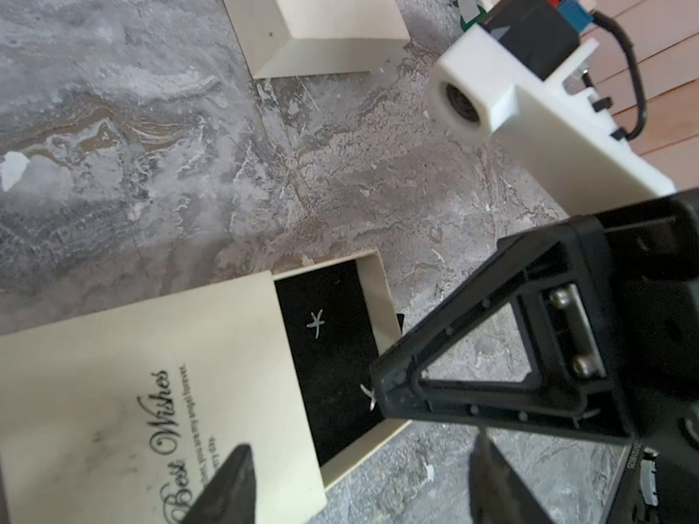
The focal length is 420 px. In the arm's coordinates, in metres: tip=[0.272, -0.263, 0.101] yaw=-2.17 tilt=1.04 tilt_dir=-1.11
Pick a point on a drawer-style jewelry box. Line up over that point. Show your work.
Drawer-style jewelry box: at (140, 405)
Going straight down, the gripper lands at: (261, 441)
Gap right in the image ≈ -0.036 m
Gap up in the image ≈ 0.010 m
Image right, in the arm's axes = (cos(yaw), sin(yaw)) = (cos(-2.17), sin(-2.17)) = (-0.564, -0.826)
Image up, in the arm's axes = (-sin(yaw), cos(yaw)) = (0.826, -0.564)
Move = gap right × image right + gap up × image up = -0.036 × (-0.564, -0.826) + 0.010 × (0.826, -0.564) = (0.029, 0.024) m
Target = tip + move = (0.272, -0.263) + (0.029, 0.024) = (0.301, -0.239) m
Length of the move = √(0.029² + 0.024²) = 0.038 m
Lined up before moving (within 0.02 m)? 0.038 ≥ 0.02, so no
